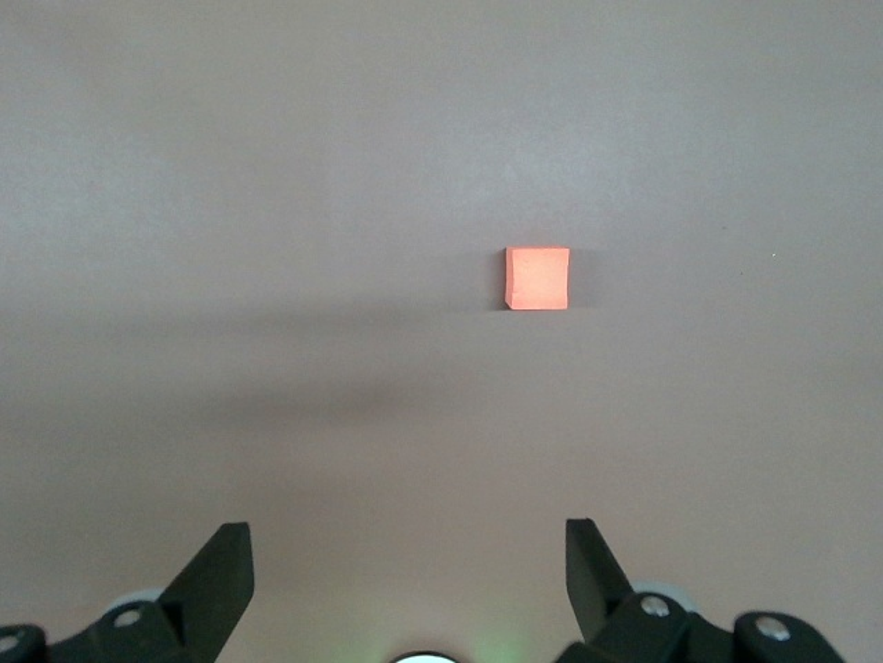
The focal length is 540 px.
lateral and vertical fingertip move to the orange block (millimetres): 111 right, 81 up
the orange block camera depth (millimetres): 576
